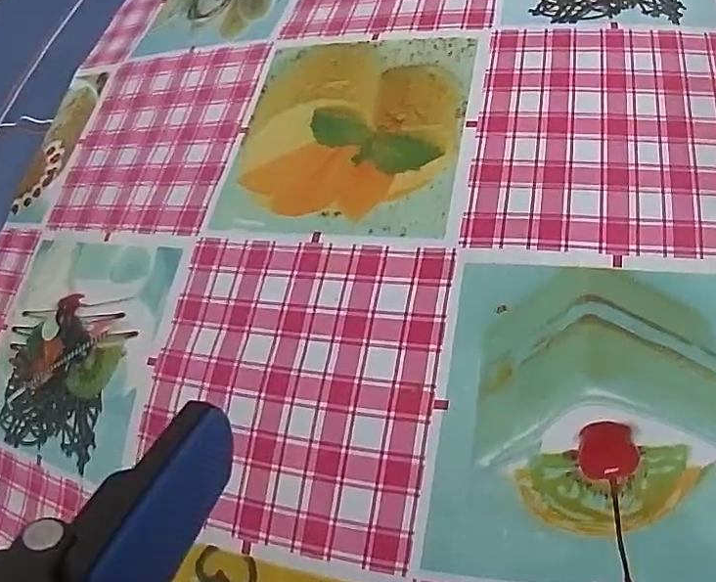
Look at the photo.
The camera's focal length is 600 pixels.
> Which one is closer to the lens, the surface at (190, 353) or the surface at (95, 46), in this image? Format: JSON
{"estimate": "surface at (190, 353)"}
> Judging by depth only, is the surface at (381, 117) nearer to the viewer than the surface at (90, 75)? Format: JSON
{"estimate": true}
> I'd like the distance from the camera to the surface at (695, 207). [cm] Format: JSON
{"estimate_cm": 20.7}
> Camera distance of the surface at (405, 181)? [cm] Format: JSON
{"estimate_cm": 25.5}
